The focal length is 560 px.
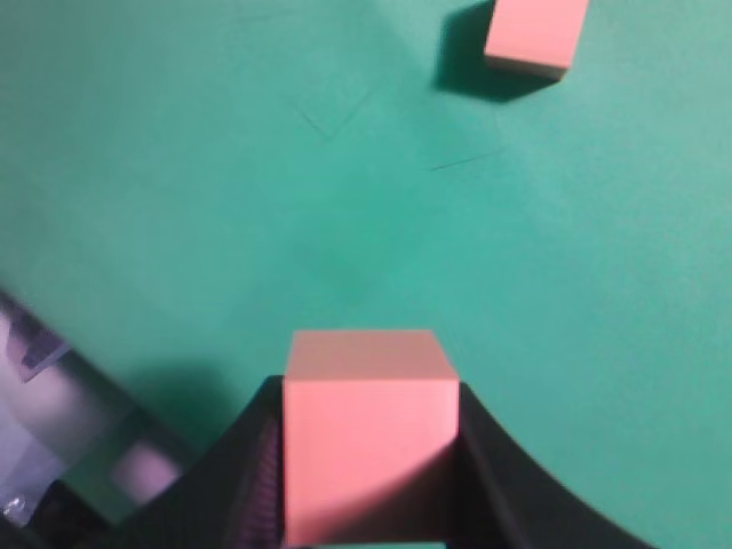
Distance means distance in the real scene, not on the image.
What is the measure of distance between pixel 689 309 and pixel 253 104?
0.645 ft

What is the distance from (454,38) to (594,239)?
0.317 ft

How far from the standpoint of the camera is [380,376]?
0.098 m

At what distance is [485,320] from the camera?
236 millimetres

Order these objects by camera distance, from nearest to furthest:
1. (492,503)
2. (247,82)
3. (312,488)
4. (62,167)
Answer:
(492,503) → (312,488) → (247,82) → (62,167)

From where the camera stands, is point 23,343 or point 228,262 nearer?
point 228,262

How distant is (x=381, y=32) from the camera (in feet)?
0.754

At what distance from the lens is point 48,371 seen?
30.0cm

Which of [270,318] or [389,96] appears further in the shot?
[270,318]

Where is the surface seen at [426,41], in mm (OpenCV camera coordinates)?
(23, -85, 226)

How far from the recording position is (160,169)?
0.868 feet

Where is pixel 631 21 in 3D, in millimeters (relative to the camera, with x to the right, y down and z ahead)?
(97, -86, 208)

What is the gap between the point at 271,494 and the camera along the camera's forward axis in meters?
0.085

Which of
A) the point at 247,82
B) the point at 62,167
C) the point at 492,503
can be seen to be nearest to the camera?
the point at 492,503

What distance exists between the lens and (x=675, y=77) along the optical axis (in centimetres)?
20.8

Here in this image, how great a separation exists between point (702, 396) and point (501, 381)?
0.076 m

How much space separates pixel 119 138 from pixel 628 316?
0.782ft

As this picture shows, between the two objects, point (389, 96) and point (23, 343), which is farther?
point (23, 343)

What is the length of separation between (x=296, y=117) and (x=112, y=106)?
0.093 metres

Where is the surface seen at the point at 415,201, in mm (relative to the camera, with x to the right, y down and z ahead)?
(20, -22, 236)

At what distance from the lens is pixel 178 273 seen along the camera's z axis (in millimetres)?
270

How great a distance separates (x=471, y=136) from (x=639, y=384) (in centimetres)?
11.9

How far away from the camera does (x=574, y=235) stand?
22.3 centimetres
